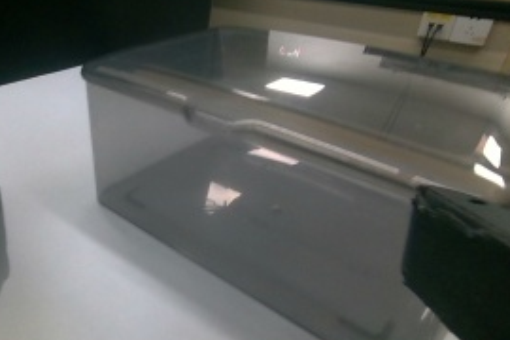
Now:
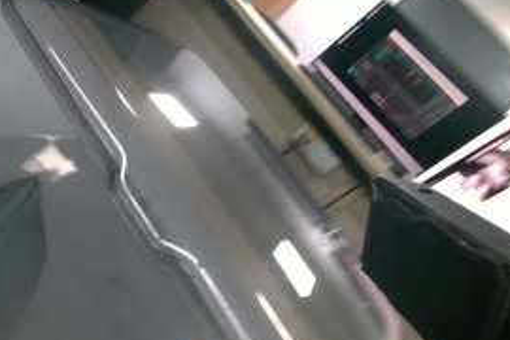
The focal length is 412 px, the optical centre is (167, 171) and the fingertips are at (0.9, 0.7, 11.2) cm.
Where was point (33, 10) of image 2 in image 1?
[106, 64]
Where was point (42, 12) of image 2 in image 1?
[115, 61]
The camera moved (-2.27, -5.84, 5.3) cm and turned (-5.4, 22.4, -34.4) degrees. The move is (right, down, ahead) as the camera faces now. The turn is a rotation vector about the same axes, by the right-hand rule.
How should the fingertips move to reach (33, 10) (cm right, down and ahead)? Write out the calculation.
Match in image 1: (106, 64)
Lens distortion: small
Corrected for the turn = (106, 64) rotated by (5.4, -22.4, 34.4) degrees = (28, -61)
Parallax in y = -61 - 10 = -71 px
Pixels from centre = -61 - 171 = -232 px
Depth = (focal length × move down - pixels from centre × move ahead) / parallax = (412 × (-5.84) - (-232) × 5.3) / (-71) = (-2406.08 - (-1229.6)) / (-71) = -1176.48 / (-71) = 16.6 cm
Right of the camera = (x - centre x) × depth / focal length = (33 - 167) × 16.6 / 412 = -5.4 cm
Down from the camera = (y - centre y) × depth / focal length = (10 - 171) × 16.6 / 412 = -6.5 cm
From the fingertips = (right, down, depth) - fingertips = (-5.4, -6.5, 16.6) - (0.9, 0.7, 11.2) = (-6.3, -7.2, 5.4) cm
Between the fingers? no
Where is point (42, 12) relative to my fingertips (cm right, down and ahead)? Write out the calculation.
Match in image 1: (115, 61)
Lens distortion: small
Corrected for the turn = (115, 61) rotated by (5.4, -22.4, 34.4) degrees = (39, -56)
Parallax in y = -56 - 12 = -68 px
Pixels from centre = -56 - 171 = -227 px
Depth = (focal length × move down - pixels from centre × move ahead) / parallax = (412 × (-5.84) - (-227) × 5.3) / (-68) = (-2406.08 - (-1203.1)) / (-68) = -1202.98 / (-68) = 17.7 cm
Right of the camera = (x - centre x) × depth / focal length = (42 - 167) × 17.7 / 412 = -5.4 cm
Down from the camera = (y - centre y) × depth / focal length = (12 - 171) × 17.7 / 412 = -6.8 cm
From the fingertips = (right, down, depth) - fingertips = (-5.4, -6.8, 17.7) - (0.9, 0.7, 11.2) = (-6.3, -7.5, 6.5) cm
Between the fingers? no
